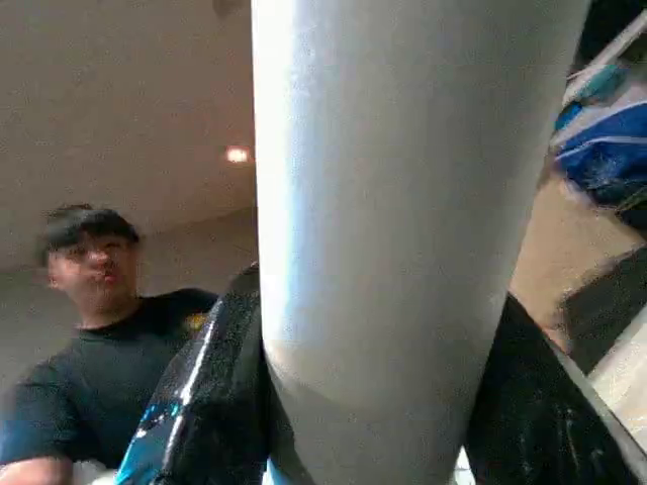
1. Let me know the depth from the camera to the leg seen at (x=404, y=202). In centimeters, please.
Around 5.0 cm.
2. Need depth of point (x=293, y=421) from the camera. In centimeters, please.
The depth is 7.0 cm.
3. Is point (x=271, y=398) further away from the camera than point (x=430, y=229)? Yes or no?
Yes
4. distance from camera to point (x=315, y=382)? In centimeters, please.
The depth is 6.4 cm.
